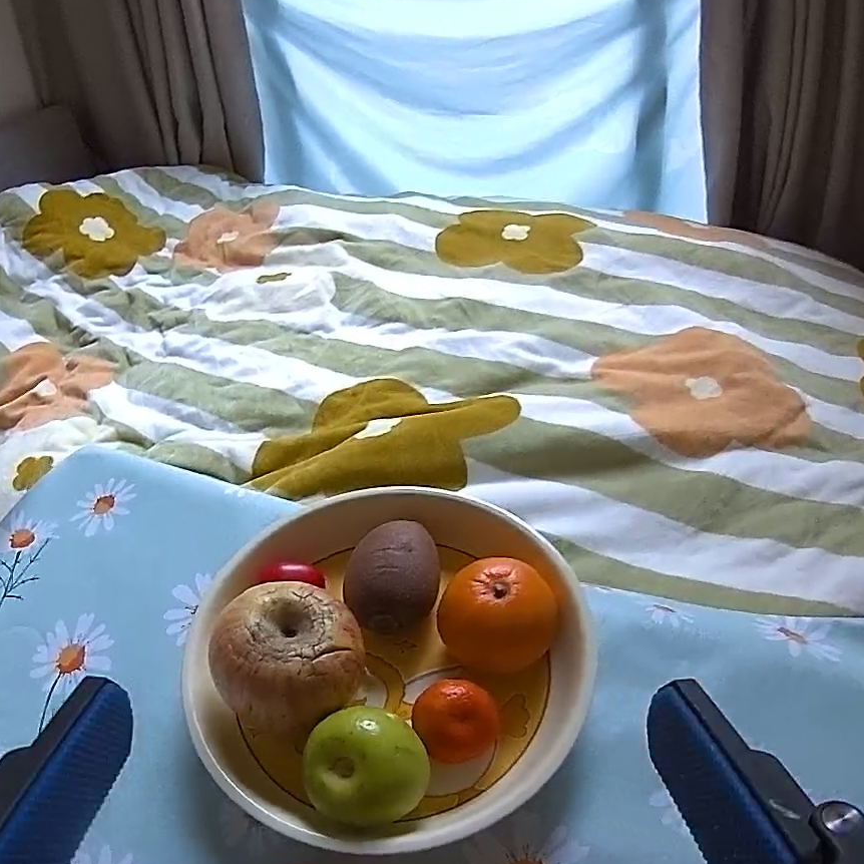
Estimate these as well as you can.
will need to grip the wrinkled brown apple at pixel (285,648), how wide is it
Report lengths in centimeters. My estimate is 6.7 centimeters.
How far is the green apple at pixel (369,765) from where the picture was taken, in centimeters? The camera is 22.6 centimeters from the green apple at pixel (369,765).
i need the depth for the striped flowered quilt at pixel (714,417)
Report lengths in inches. Somewhere near 25.3 inches.
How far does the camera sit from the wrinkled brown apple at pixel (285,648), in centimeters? It's roughly 25.1 centimeters from the lens.
